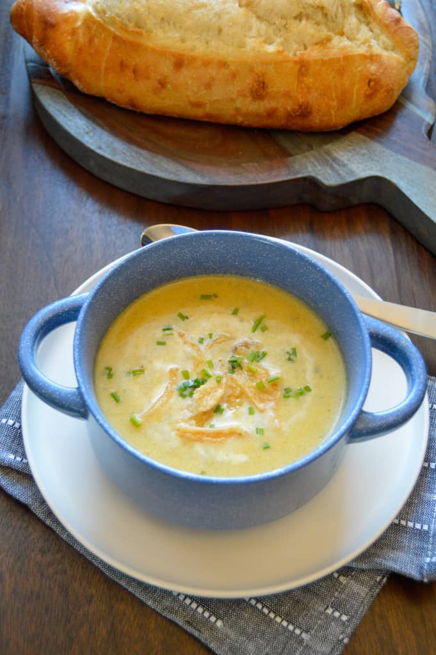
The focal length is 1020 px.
**In this image, is the white ceramic plate narrower than 10 in? True or false?**
True.

**How broad is the bowl handle located at (x=413, y=379) (inches)? Number only.**
1.2

**Ignore everything else; how wide is the spoon handle located at (x=400, y=316) (inches)? Number only.**
0.5

